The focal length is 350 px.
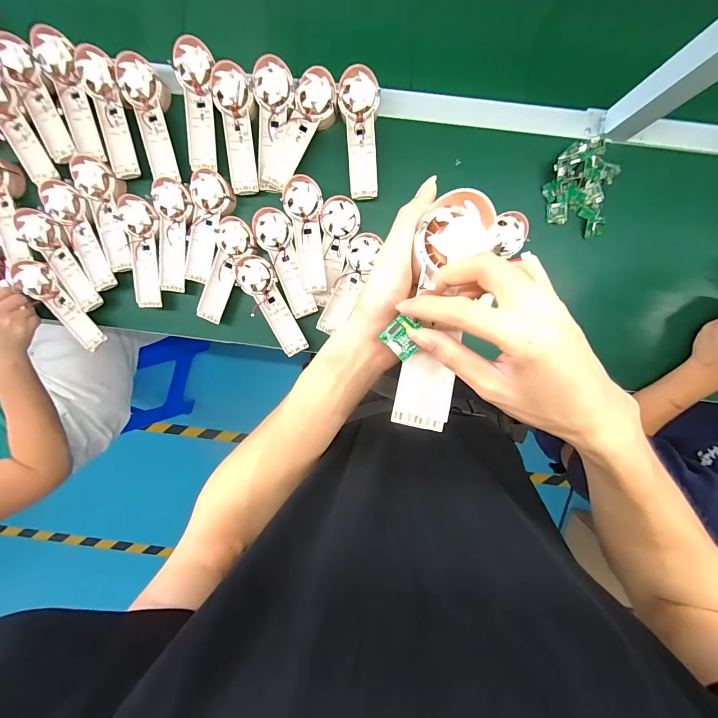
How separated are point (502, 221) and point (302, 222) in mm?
317

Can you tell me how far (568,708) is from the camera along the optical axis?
0.484ft

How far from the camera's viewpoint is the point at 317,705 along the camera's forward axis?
149mm

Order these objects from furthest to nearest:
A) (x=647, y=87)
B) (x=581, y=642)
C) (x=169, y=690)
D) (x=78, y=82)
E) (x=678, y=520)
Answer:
(x=78, y=82), (x=647, y=87), (x=678, y=520), (x=581, y=642), (x=169, y=690)

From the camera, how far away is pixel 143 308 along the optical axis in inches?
23.94

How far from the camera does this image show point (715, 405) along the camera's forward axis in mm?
649

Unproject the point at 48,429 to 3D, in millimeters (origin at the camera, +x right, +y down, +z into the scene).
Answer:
(-565, 129, 631)

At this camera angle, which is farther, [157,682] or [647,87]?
[647,87]

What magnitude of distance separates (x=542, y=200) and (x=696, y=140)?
0.292 meters

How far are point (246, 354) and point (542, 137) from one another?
49.24 inches

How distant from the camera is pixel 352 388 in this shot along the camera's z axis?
0.291 meters

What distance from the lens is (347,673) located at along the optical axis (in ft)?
0.526

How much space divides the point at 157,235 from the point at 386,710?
2.167 feet

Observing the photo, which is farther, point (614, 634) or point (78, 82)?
point (78, 82)

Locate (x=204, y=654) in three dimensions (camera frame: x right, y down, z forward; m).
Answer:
(-0.074, 0.140, 0.165)

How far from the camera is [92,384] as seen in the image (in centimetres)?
81.7

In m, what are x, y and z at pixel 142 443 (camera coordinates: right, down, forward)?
(-1.135, 0.444, 1.817)

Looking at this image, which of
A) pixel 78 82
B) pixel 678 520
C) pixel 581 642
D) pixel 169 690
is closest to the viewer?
pixel 169 690

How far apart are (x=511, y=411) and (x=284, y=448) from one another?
0.596 feet

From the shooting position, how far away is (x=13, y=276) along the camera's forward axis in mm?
591

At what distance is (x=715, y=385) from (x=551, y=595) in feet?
1.908

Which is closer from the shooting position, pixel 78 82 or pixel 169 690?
pixel 169 690

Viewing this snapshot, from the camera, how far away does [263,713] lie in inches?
5.77
